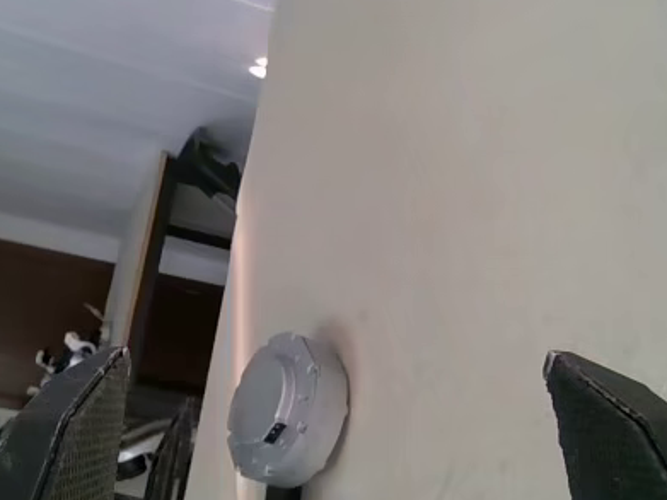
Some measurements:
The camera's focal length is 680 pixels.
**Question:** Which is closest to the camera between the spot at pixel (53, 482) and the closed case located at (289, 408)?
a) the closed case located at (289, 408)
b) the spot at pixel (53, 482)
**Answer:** b

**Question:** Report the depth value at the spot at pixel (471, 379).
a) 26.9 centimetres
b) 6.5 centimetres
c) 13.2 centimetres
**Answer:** a

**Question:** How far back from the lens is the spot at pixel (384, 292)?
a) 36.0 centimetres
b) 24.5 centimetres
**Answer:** a

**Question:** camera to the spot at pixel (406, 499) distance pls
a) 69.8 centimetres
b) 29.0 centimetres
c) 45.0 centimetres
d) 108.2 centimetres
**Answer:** b

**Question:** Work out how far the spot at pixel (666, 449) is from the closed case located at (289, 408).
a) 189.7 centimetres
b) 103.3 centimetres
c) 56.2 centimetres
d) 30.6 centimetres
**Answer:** d

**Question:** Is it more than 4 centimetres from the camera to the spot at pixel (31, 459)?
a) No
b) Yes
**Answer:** b

